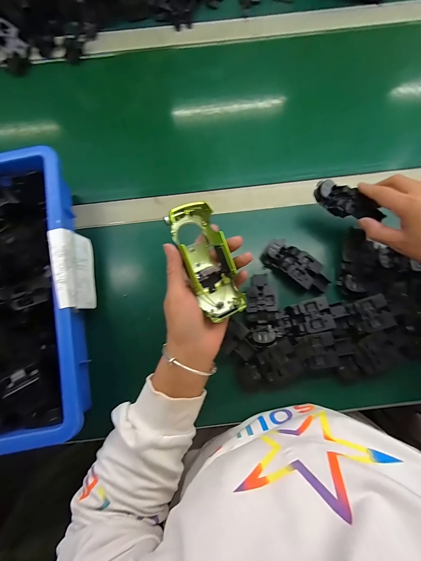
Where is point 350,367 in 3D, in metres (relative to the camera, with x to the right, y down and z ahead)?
(0.184, 0.114, 0.354)

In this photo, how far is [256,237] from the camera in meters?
0.49

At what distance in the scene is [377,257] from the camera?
376 millimetres

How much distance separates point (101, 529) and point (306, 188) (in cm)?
49.5

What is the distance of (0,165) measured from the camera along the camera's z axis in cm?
36.1

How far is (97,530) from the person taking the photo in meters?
0.24

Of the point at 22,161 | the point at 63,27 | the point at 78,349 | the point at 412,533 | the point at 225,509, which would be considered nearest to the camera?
the point at 412,533

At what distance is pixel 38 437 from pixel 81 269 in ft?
0.64

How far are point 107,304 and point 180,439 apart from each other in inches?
8.67

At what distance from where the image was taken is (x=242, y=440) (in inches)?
12.09

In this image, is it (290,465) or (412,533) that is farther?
(290,465)

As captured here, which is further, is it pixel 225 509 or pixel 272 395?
pixel 272 395

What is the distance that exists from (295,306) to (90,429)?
1.009 feet

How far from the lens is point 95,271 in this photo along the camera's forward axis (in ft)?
1.27

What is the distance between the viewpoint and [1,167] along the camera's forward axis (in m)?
0.36

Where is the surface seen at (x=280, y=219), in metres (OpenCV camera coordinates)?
(0.121, -0.106, 0.464)

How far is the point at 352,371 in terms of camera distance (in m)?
0.35

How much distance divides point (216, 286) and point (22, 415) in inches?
10.28

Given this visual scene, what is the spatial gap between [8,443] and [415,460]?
0.40m

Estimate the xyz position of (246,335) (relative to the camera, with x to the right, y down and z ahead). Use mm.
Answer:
(47, 72, 355)

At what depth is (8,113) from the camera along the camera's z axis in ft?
1.91

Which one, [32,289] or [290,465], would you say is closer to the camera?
[290,465]

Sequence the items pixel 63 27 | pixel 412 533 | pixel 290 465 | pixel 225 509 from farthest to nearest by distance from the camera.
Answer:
pixel 63 27
pixel 290 465
pixel 225 509
pixel 412 533
